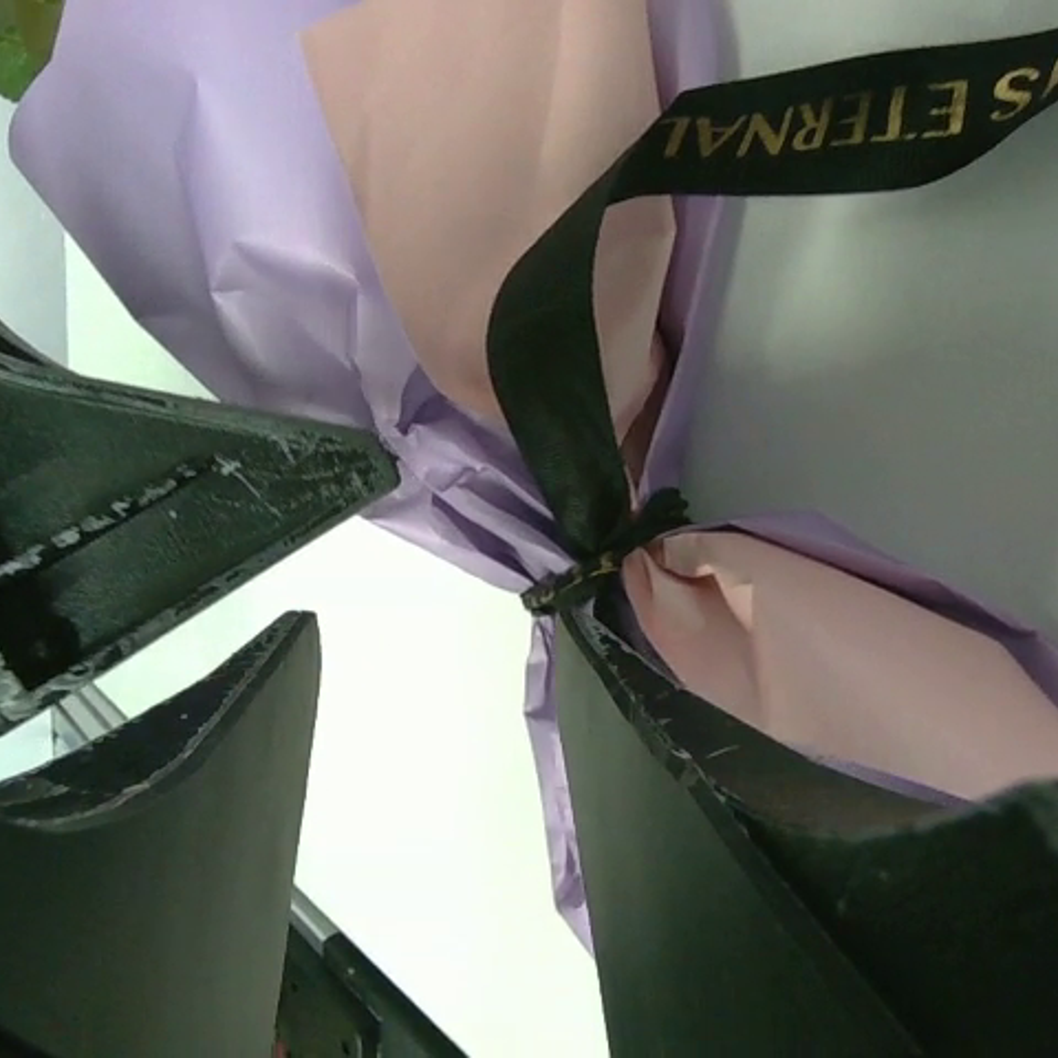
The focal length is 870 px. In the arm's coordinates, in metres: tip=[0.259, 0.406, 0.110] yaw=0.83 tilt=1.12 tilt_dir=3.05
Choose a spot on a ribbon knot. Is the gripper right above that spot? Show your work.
Ribbon knot: pixel (602, 569)
Spot straight below the gripper: (603, 605)
Offset right in the image ~ 0.000 m
Offset up in the image ~ 0.007 m
Image right, in the arm's axes = (cos(yaw), sin(yaw)) = (cos(0.83), sin(0.83)) = (0.675, 0.738)
Image up, in the arm's axes = (-sin(yaw), cos(yaw)) = (-0.738, 0.675)
Move = offset right * image right + offset up * image up = 0.000 * (0.675, 0.738) + 0.007 * (-0.738, 0.675) = (-0.005, 0.005) m
Goal = tip + move = (0.259, 0.406) + (-0.005, 0.005) = (0.254, 0.411) m
Length of the move = sqrt((-0.005)**2 + 0.005**2) = 0.007 m
Lined up (within 0.02 m)? 0.007 < 0.02, so yes
